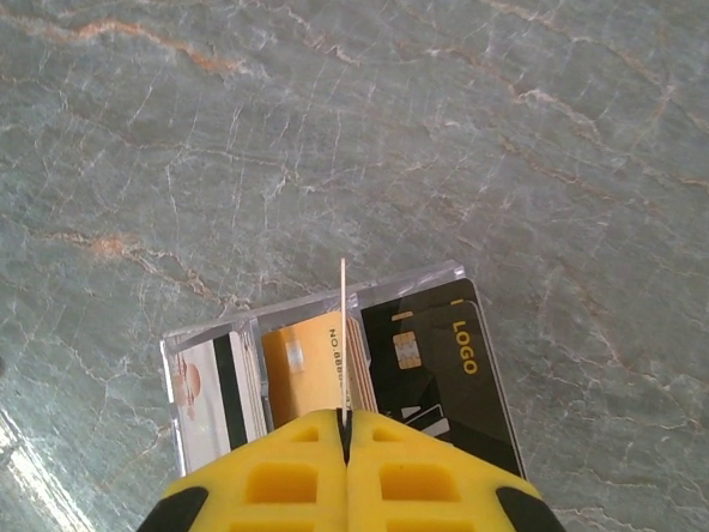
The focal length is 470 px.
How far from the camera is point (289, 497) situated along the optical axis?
73 millimetres

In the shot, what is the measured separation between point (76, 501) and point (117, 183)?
5.36 inches

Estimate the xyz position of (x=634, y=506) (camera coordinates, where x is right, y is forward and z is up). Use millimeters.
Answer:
(111, 186, -95)

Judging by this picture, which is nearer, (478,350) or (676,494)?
(478,350)

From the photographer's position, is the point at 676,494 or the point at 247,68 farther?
the point at 247,68

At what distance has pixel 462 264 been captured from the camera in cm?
20.4

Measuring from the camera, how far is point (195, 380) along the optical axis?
17.1 cm

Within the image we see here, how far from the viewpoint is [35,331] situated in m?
0.202

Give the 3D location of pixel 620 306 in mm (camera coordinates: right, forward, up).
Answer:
(114, 200, -17)

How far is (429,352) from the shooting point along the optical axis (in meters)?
0.140

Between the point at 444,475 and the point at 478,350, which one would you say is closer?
the point at 444,475

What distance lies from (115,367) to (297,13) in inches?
7.34

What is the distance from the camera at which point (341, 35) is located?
0.226 metres

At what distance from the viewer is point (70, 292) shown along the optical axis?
205 millimetres

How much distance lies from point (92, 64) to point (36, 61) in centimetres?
2.9

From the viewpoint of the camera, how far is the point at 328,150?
21.5 centimetres

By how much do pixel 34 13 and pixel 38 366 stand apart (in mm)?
176

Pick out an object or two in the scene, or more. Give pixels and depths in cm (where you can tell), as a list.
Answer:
- clear box [322, 373]
- black LOGO card [453, 360]: 13.7 cm
- orange card [298, 373]: 14.8 cm
